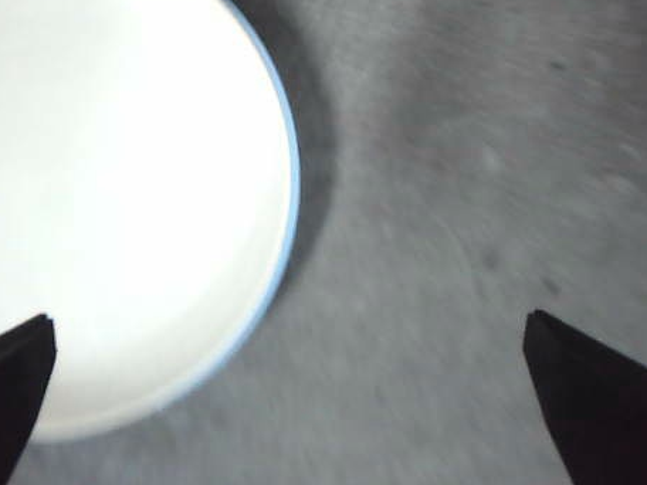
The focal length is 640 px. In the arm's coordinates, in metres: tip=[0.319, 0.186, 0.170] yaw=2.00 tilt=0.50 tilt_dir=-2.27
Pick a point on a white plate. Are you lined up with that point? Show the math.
White plate: at (51, 166)
Going straight down, the gripper lands at: (367, 279)
Offset right in the picture ≈ -0.130 m
Offset up in the picture ≈ 0.044 m
Picture right, in the arm's axes = (cos(yaw), sin(yaw)) = (cos(2.00), sin(2.00)) = (-0.416, 0.909)
Picture up, in the arm's axes = (-sin(yaw), cos(yaw)) = (-0.909, -0.416)
Move = offset right * picture right + offset up * picture up = -0.130 * (-0.416, 0.909) + 0.044 * (-0.909, -0.416) = (0.014, -0.136) m
Target = tip + move = (0.319, 0.186) + (0.014, -0.136) = (0.333, 0.050) m
Distance to move = sqrt(0.014^2 + (-0.136)^2) = 0.137 m
Lined up (within 0.02 m)? 0.137 >= 0.02, so no
